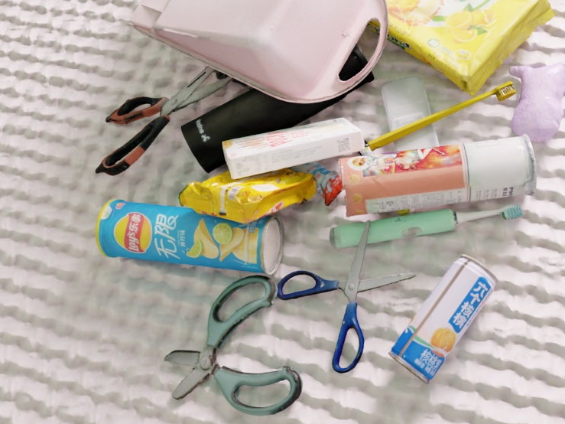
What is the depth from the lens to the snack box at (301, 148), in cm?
83.0
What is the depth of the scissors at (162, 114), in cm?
90.3
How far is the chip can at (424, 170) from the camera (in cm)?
79.7
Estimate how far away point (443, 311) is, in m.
0.725
